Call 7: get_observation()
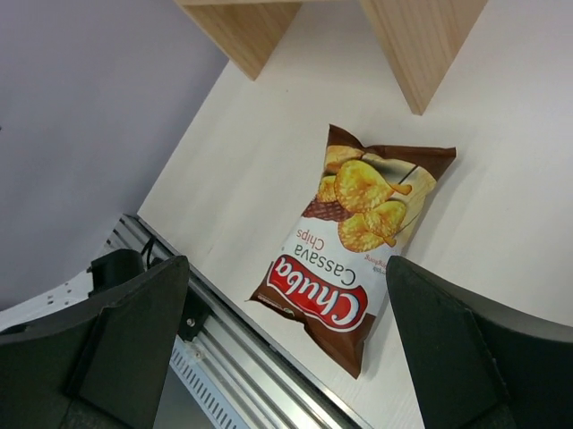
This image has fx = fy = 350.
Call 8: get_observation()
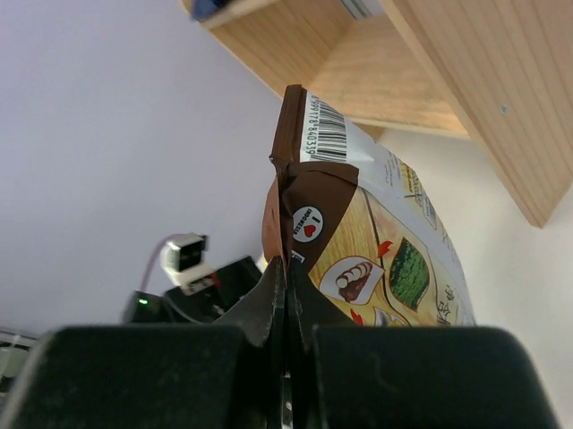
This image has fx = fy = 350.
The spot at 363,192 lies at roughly 162mm from the camera.
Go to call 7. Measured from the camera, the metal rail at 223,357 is 530mm away.
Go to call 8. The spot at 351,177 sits 160mm from the camera.
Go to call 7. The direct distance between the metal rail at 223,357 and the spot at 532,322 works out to 513mm.
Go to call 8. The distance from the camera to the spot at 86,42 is 621mm.
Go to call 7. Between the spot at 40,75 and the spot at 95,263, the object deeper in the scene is the spot at 40,75.
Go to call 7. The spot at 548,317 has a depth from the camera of 337mm.
